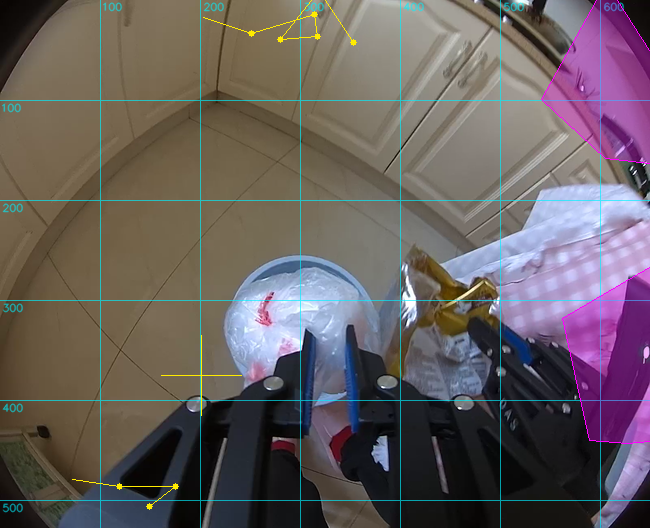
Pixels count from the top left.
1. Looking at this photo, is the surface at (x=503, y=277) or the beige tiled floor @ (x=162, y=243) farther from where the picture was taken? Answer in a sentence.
The beige tiled floor @ (x=162, y=243) is deeper.
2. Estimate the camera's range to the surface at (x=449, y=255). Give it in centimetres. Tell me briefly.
Somewhere near 91.1 centimetres.
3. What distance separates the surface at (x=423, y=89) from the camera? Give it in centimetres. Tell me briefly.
53.0 centimetres or so.
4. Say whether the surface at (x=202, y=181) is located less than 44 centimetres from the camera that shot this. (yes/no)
no
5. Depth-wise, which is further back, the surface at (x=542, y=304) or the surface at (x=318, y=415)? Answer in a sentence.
The surface at (x=318, y=415) is the farther one.
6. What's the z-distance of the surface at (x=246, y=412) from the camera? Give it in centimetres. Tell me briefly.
Estimated at 6.4 centimetres.
